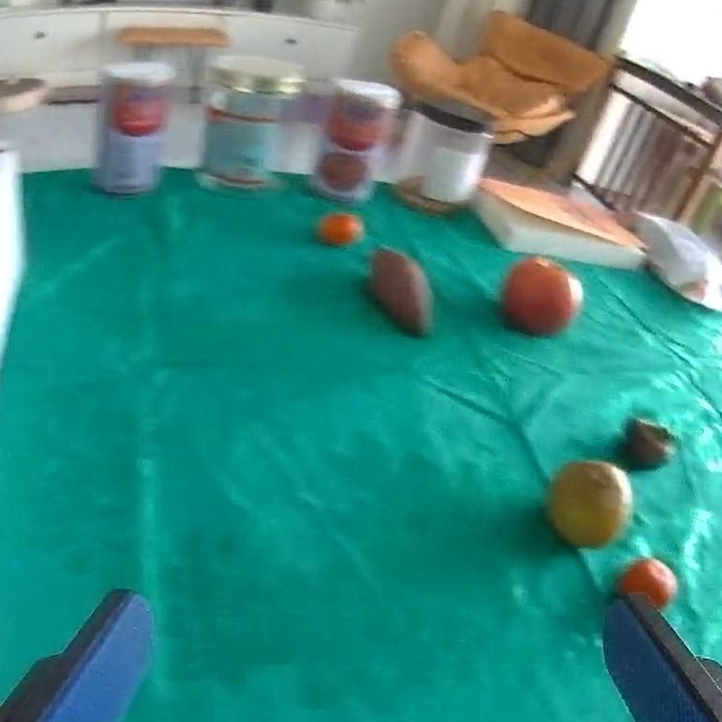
Facing the camera, which way do I nudge the brown fruit @ column 400, row 284 so it gets nearer the book, my right or left?
left
From the camera's view, to catch the book before it topples sideways into the brown fruit @ column 400, row 284, put the support on its left or right side?
left
